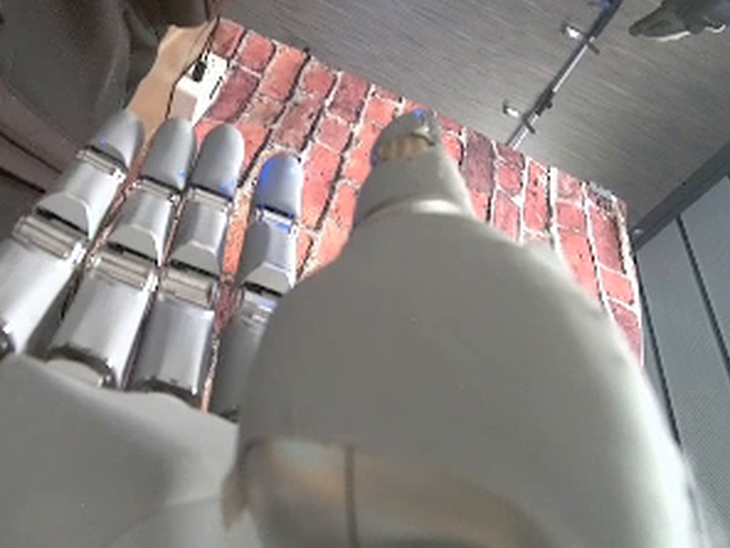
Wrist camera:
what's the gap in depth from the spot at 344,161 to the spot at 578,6 About 101.8 centimeters.
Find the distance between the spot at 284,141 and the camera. Somewhere near 95.2 centimeters.
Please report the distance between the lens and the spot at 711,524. Maybe 160.3 centimeters.
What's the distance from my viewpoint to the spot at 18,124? Roughly 19.2 centimeters.
